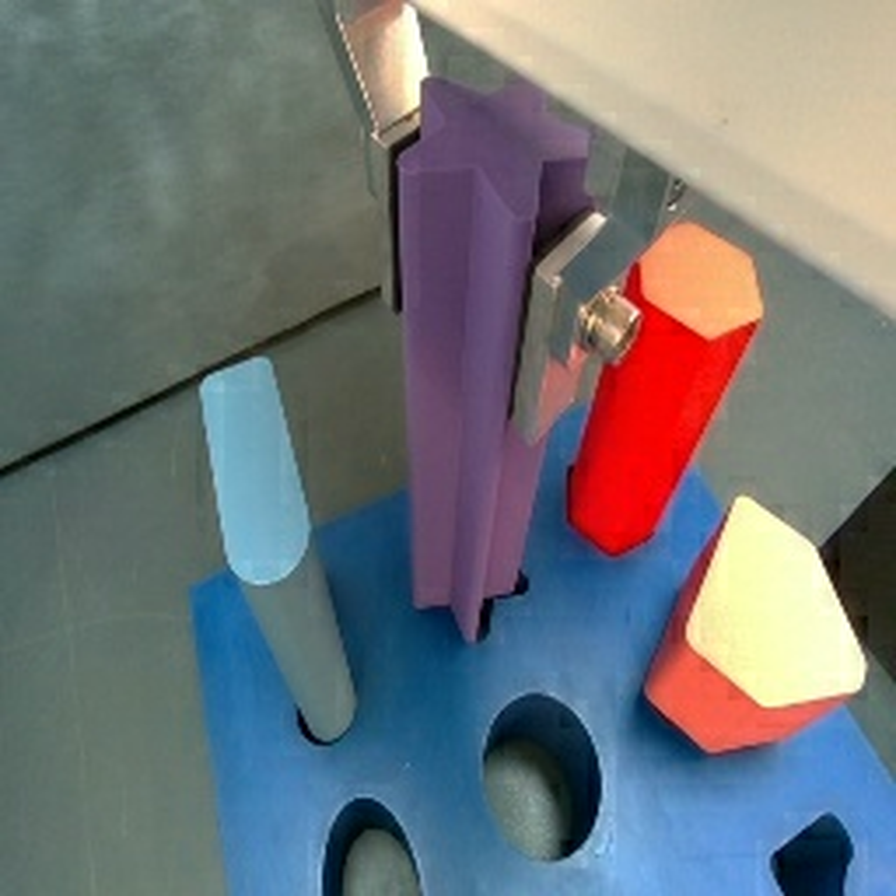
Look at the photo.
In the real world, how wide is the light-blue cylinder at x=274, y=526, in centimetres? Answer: 2 cm.
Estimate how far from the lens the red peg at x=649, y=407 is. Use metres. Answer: 0.18 m.
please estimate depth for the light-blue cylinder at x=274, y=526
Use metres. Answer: 0.13 m.
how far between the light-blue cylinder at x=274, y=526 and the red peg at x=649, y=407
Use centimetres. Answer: 12 cm.
